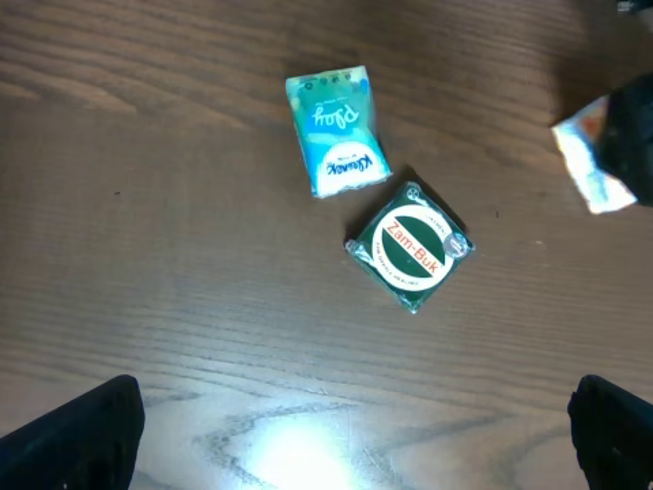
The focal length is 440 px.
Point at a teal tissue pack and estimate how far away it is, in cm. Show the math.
Position in the image: (331, 94)
Endpoints: (324, 72), (354, 188)
Span in the image = sqrt((354 - 324)^2 + (188 - 72)^2) = 120 px
Physical span: about 7.4 cm
Distance from the camera = focal length * physical span / span in the image = 440 * 7.4 / 120 = 27.1 cm
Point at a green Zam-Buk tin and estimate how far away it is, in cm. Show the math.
Position in the image: (412, 245)
Endpoints: (378, 214), (446, 280)
Span in the image = sqrt((446 - 378)^2 + (280 - 214)^2) = 95 px
Physical span: about 6.2 cm
Distance from the camera = focal length * physical span / span in the image = 440 * 6.2 / 95 = 28.7 cm
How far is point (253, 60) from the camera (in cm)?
30.1
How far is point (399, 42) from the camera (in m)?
0.313
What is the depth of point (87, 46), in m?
0.287
